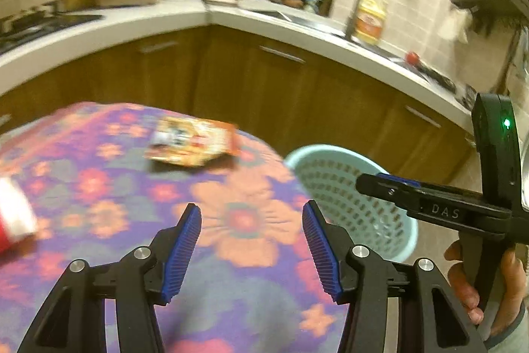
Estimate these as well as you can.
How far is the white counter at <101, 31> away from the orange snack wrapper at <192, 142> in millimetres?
340 millimeters.
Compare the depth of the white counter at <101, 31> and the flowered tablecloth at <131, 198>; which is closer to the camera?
The flowered tablecloth.
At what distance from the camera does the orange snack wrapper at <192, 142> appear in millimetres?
273 millimeters.
